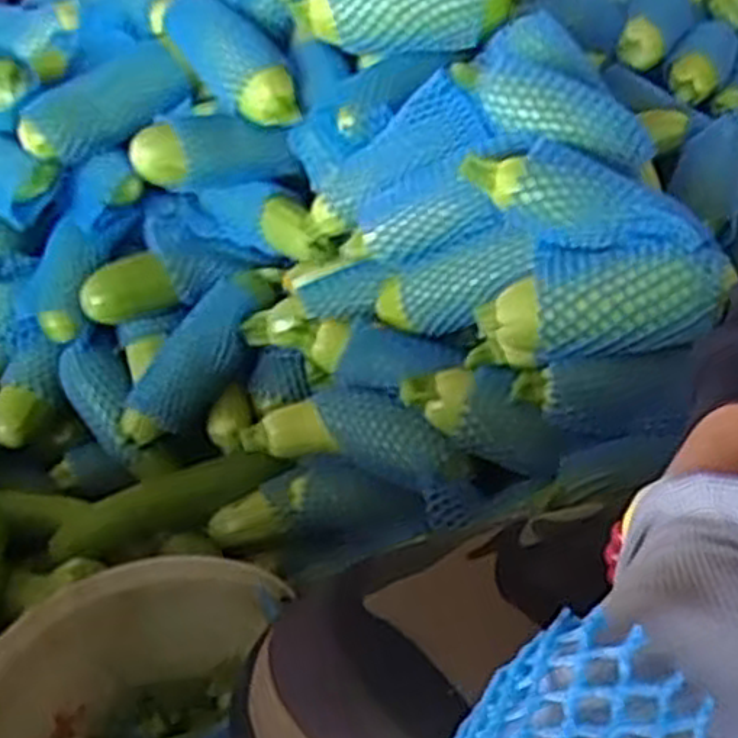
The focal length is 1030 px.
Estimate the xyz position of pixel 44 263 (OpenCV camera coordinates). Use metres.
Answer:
(-0.332, -0.104, 1.166)

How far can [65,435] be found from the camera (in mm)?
1155

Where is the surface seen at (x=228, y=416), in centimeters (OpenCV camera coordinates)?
(-13.7, 5.1, 107.0)

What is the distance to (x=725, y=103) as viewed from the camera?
113.2 cm

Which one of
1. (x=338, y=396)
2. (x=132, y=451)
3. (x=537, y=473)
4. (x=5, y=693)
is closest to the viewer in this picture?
(x=5, y=693)

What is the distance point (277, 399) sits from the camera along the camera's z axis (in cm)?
107.7

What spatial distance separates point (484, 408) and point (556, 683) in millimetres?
623

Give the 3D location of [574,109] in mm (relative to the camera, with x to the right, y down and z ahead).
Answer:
(181, -223, 910)

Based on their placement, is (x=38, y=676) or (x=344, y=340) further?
(x=344, y=340)

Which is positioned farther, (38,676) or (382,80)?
(382,80)

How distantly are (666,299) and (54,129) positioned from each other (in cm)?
66.8

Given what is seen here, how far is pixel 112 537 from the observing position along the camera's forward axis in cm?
101.0

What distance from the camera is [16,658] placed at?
0.750 m

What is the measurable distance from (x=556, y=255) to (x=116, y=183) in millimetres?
526

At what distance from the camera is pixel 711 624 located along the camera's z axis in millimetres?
254

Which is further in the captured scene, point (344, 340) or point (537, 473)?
point (344, 340)

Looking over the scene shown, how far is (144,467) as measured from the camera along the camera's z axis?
1084mm

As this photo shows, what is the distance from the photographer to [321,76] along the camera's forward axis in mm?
1067

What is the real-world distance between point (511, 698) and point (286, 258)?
2.887ft

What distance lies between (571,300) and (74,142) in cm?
59.0

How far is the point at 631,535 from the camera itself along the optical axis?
0.316 meters

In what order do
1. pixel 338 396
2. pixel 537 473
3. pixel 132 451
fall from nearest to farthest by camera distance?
1. pixel 537 473
2. pixel 338 396
3. pixel 132 451

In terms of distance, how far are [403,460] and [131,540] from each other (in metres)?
0.293
